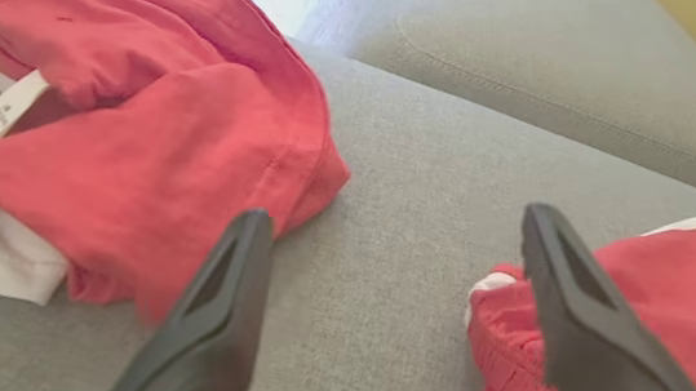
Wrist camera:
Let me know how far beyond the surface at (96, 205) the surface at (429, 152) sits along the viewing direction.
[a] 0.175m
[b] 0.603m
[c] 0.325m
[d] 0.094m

a

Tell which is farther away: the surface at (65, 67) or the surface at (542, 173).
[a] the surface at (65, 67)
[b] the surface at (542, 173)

b

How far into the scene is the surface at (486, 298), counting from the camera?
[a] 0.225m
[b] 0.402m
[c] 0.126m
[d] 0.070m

a

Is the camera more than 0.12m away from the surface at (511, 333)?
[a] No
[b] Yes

b

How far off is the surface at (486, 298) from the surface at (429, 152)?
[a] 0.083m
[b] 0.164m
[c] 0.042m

b

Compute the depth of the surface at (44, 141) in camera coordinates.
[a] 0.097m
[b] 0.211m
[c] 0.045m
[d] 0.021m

b

